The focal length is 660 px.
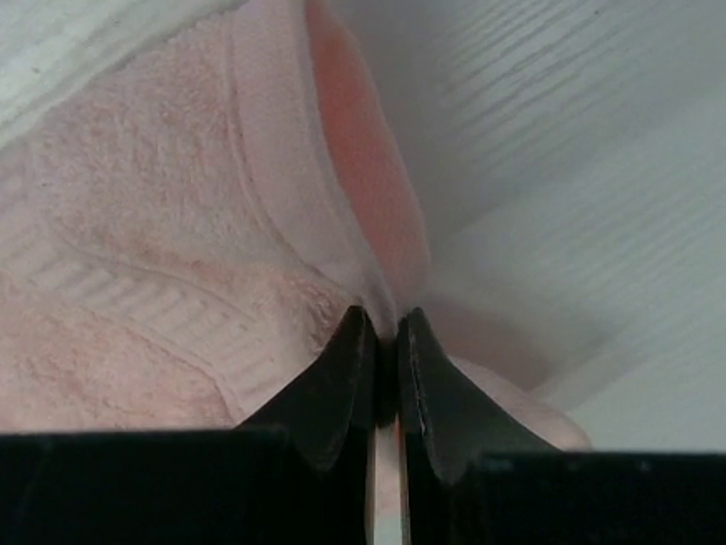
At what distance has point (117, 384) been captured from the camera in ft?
0.560

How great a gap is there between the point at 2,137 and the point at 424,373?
11.1 cm

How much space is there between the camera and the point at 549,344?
0.590 ft

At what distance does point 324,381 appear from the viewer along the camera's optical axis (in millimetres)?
98

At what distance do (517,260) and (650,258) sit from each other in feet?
0.112

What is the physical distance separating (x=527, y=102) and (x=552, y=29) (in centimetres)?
1.6

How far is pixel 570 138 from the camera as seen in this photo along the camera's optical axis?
0.145 m

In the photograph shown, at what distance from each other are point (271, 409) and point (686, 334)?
0.443 feet

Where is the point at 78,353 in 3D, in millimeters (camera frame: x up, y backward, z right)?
(-20, -167, -71)

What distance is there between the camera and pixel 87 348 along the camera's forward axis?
0.165 m

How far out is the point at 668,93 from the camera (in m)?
0.138

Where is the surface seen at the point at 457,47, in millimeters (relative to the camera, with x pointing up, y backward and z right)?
(47, -134, 20)

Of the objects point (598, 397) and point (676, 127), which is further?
point (598, 397)

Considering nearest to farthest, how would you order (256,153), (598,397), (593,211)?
(256,153) → (593,211) → (598,397)

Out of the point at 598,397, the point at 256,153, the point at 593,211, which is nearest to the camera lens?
the point at 256,153

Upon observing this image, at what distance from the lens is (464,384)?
3.82 inches

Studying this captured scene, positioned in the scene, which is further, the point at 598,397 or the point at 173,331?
the point at 598,397

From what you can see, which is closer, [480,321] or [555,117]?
[555,117]

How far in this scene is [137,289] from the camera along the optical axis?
0.502 feet

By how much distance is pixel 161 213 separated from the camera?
14.1 cm

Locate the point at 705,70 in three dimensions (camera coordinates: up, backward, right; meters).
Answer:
(0.044, -0.135, 0.074)

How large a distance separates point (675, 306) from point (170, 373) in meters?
0.133

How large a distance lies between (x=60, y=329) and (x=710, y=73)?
6.38 inches
